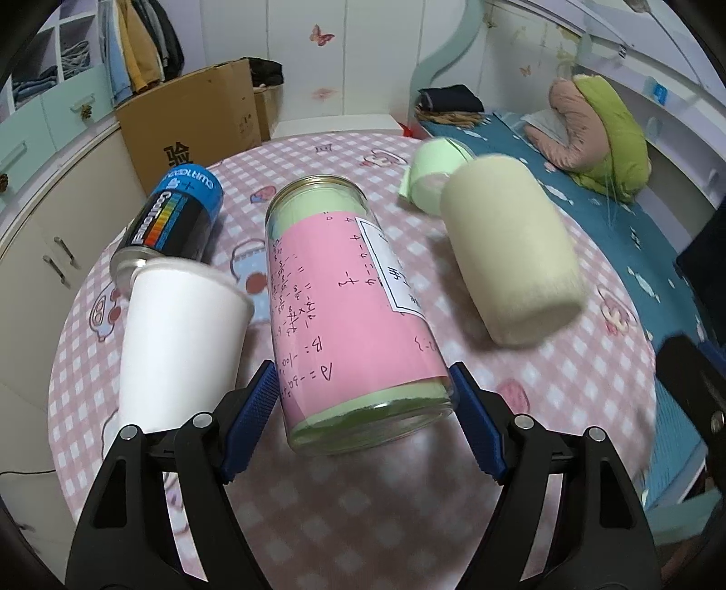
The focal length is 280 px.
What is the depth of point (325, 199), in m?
0.134
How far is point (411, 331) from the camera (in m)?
0.093
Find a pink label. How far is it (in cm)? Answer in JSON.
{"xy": [354, 318], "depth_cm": 9.1}
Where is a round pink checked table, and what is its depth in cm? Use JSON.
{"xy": [363, 508], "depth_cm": 10.2}
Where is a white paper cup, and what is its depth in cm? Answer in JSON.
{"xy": [177, 336], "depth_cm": 9.3}
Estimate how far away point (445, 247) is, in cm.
20.9
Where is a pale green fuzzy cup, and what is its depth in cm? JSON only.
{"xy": [508, 254], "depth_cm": 12.2}
